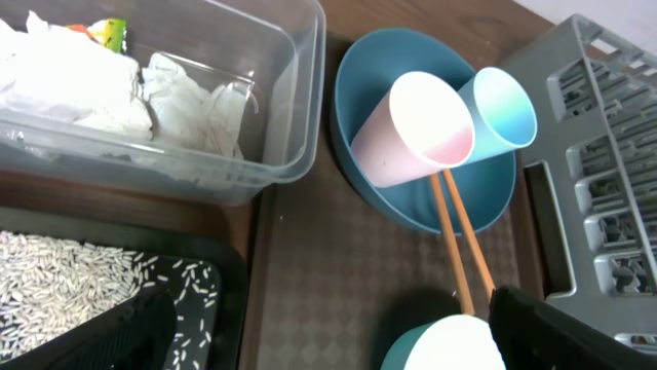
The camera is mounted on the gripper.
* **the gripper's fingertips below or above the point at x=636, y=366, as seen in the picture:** above
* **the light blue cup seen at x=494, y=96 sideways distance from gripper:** right by 15.3 cm
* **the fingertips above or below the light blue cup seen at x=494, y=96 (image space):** below
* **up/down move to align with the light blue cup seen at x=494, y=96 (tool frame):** up by 1.0 cm
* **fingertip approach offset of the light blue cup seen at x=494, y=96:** 24.6 cm
